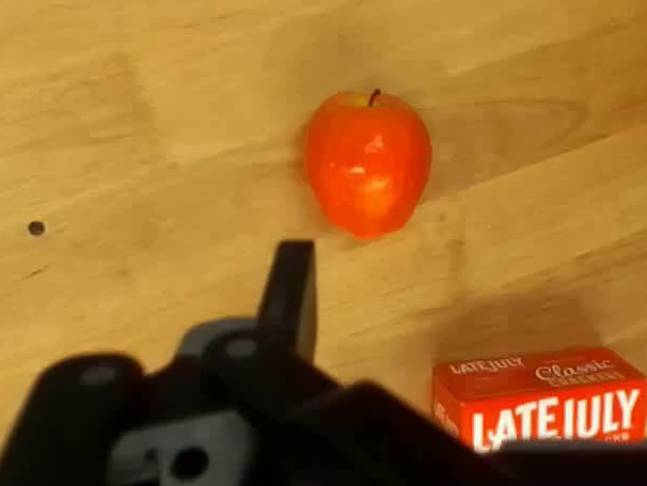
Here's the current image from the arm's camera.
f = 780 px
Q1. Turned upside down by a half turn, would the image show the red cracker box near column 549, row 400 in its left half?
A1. Yes

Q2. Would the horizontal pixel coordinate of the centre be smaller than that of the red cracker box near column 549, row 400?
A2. Yes

